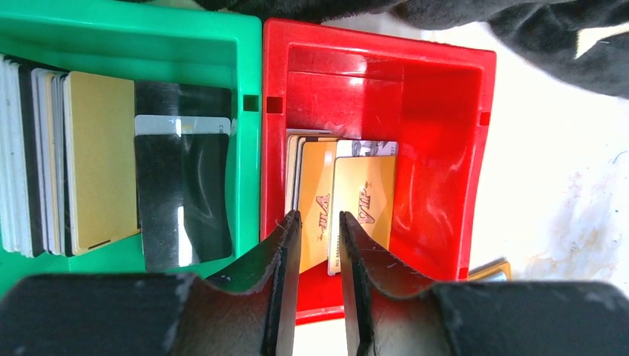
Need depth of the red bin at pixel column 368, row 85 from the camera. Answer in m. That's 0.219 m.
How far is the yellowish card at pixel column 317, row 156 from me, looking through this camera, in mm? Roughly 192 mm.
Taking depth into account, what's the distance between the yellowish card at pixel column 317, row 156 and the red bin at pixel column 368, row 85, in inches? I get 2.6 in.
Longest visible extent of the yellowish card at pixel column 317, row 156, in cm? Looks like 8.3 cm.
